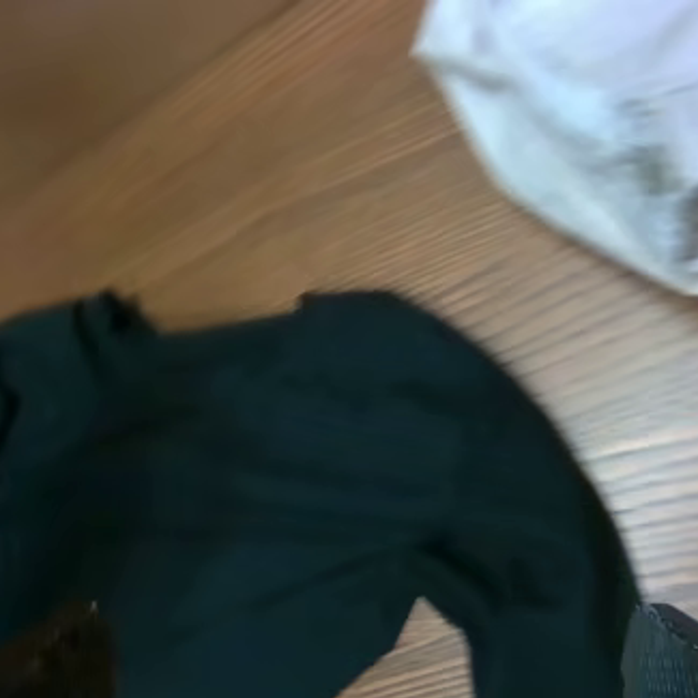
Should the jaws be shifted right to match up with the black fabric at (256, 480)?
No
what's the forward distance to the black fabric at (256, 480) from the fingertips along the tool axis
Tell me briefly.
0.312m more.
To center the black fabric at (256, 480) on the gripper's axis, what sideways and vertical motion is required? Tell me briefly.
It's 0.074m to the left and 0.173m down.
